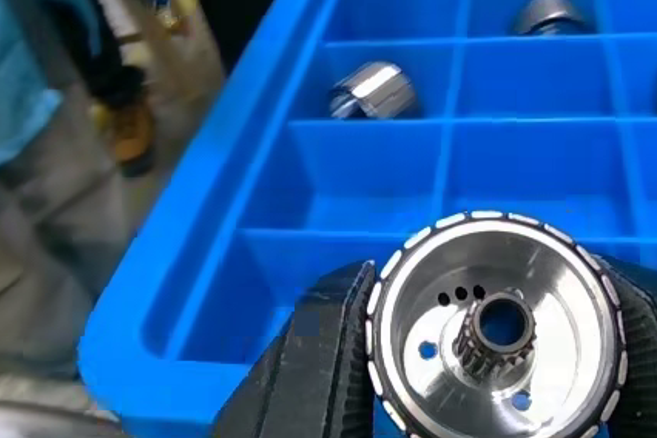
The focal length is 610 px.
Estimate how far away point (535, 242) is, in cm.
8.7
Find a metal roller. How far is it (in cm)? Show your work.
Location: (495, 332)
Opposite edges: (369, 357), (620, 329)
Apparent size = √((620 − 369)² + (357 − 329)²) = 253 px
Real size ≈ 3.4 cm
Distance from the camera = focal length × real size / apparent size = 610 × 3.4 / 253 = 8.2 cm
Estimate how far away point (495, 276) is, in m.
0.090
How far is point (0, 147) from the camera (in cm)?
60.7
